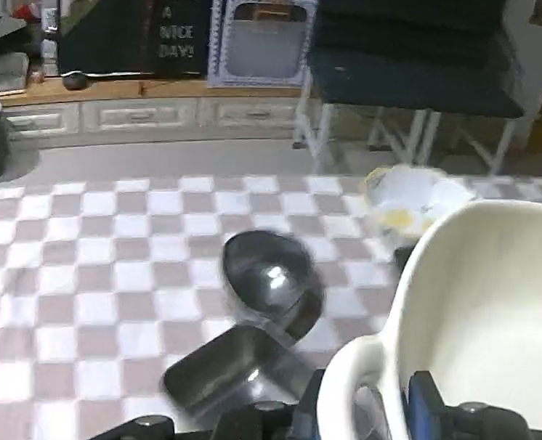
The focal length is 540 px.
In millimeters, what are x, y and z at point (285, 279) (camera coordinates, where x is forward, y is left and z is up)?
(520, -13, -57)

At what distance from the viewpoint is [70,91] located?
2.043 m

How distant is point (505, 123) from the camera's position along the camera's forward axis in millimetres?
2158

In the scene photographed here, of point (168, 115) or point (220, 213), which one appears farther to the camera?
point (168, 115)

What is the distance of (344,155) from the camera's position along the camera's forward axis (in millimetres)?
2284

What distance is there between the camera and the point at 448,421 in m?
0.099

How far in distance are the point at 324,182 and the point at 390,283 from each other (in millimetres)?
188

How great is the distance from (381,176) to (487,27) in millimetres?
1784

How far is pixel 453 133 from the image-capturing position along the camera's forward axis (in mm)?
2346

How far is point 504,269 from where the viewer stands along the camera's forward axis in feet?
0.646

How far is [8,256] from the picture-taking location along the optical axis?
0.525m

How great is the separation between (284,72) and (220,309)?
70.64 inches

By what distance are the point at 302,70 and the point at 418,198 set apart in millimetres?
1611

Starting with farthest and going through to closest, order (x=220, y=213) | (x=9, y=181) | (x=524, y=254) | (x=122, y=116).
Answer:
(x=122, y=116), (x=9, y=181), (x=220, y=213), (x=524, y=254)

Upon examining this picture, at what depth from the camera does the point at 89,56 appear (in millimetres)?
2038

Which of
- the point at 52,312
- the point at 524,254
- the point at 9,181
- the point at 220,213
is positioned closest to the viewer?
the point at 524,254

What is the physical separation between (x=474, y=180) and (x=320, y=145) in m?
1.263

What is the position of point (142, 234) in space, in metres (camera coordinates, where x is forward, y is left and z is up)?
(0.573, 0.139, -0.014)

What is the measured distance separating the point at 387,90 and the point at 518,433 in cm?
191.4

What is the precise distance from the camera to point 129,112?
213.0 cm

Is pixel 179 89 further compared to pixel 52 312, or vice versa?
pixel 179 89

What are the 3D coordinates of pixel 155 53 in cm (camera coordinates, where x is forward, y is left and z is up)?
(206.7, 47.5, 66.0)

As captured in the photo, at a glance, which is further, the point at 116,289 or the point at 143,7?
the point at 143,7
